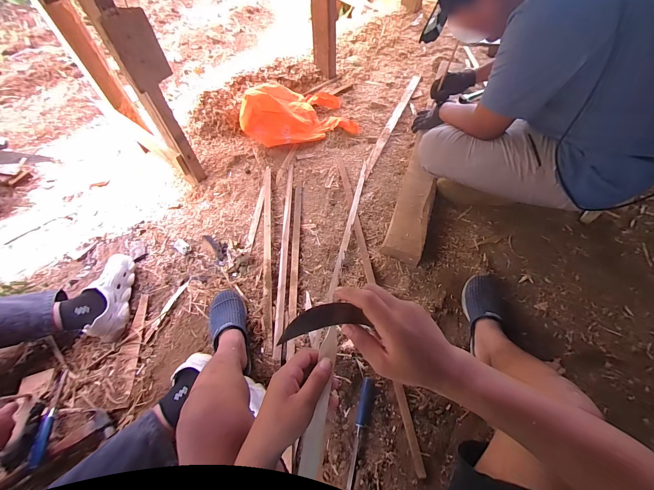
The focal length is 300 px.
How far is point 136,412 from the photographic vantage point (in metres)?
0.777

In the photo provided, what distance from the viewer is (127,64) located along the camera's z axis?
78.5cm

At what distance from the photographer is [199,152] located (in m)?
1.262

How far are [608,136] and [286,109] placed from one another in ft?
3.458

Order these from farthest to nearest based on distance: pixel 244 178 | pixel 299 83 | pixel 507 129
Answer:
1. pixel 299 83
2. pixel 244 178
3. pixel 507 129

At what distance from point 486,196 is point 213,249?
96.1 centimetres

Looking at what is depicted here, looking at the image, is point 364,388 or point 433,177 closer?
point 364,388

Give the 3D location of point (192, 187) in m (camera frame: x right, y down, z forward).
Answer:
(-0.547, -0.234, 1.206)

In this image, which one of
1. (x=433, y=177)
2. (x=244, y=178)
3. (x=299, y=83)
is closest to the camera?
(x=433, y=177)

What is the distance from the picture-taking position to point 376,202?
110.4 centimetres

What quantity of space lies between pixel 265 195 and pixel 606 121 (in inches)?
39.91

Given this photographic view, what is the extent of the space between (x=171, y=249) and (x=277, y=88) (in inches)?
32.17

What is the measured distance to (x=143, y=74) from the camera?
0.830 m

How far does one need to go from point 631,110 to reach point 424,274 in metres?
0.608

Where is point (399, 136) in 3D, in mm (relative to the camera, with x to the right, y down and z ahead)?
(320, -479, 1309)

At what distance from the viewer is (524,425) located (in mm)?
284

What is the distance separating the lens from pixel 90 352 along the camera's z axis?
34.04 inches

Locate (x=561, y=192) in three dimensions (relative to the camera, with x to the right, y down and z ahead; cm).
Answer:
(64.0, -14.4, 80.6)

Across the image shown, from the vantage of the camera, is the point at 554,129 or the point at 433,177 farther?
the point at 433,177

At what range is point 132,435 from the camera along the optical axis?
2.084 ft

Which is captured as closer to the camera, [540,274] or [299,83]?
[540,274]

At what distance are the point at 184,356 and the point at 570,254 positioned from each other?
1.234 m

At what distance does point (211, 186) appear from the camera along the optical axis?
3.961ft
